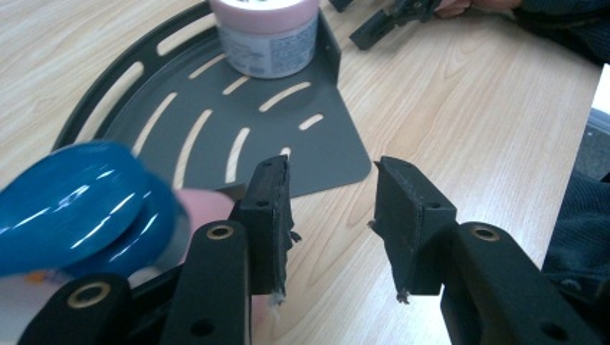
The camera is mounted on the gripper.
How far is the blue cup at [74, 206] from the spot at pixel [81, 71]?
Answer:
28.6 centimetres.
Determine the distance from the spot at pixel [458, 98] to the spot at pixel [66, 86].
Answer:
36.6 centimetres.
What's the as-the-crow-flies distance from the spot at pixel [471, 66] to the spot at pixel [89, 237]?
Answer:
34.7 centimetres.
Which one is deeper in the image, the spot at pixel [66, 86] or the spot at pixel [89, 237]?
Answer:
The spot at pixel [66, 86].
